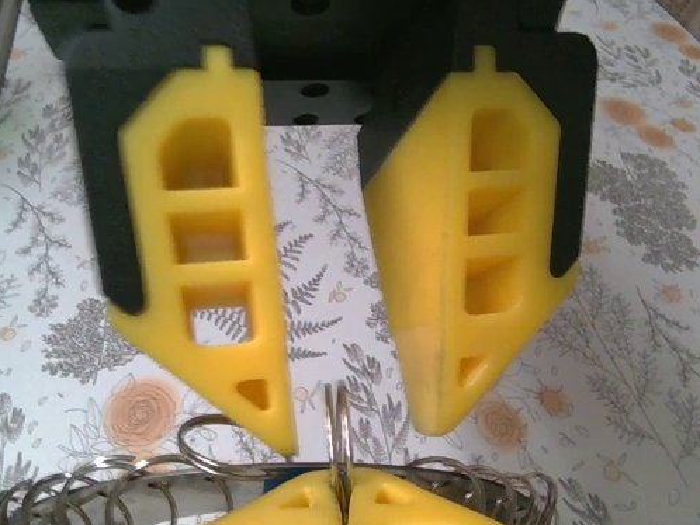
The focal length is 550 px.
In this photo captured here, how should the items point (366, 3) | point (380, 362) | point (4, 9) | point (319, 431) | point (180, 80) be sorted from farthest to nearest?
point (4, 9), point (380, 362), point (319, 431), point (366, 3), point (180, 80)

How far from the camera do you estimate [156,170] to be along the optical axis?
78 mm

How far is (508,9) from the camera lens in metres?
0.09

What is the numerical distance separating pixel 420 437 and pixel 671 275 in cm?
23.0

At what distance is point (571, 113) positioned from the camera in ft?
0.30

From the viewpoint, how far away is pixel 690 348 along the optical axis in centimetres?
35.9

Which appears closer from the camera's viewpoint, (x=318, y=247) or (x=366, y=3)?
(x=366, y=3)

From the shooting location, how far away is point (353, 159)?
44.7cm

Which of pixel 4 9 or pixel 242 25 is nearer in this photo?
pixel 242 25

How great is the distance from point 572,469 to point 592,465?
0.041 ft

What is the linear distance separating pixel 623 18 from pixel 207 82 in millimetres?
694

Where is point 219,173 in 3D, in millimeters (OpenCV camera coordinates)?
(-22, -15, 92)

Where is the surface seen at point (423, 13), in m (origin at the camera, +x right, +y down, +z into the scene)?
(0.013, -0.044, 0.099)

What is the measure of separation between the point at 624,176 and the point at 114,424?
0.43 metres

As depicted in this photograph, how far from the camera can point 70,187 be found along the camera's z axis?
0.40 metres

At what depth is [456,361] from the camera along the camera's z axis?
0.311 feet

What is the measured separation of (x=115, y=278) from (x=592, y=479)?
11.80 inches

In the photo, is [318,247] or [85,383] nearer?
[85,383]

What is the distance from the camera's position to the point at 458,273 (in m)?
0.09

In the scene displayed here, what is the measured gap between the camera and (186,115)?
78mm

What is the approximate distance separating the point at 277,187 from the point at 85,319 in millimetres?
167

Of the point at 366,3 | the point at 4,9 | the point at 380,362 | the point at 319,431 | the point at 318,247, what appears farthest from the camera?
the point at 4,9

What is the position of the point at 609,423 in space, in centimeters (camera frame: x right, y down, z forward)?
(15.3, 9.5, 32.1)
